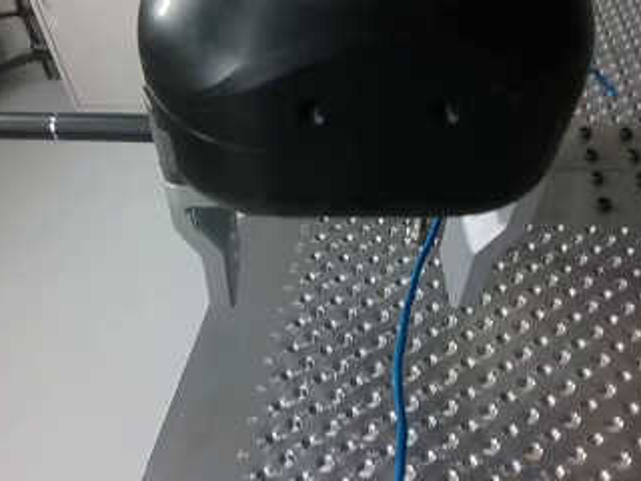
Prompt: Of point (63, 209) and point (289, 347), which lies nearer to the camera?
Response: point (289, 347)

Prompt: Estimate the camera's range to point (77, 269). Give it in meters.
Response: 1.50

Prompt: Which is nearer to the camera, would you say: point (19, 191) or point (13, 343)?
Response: point (13, 343)

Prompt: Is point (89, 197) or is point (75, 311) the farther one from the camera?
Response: point (89, 197)

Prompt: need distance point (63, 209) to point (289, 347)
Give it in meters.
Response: 1.50

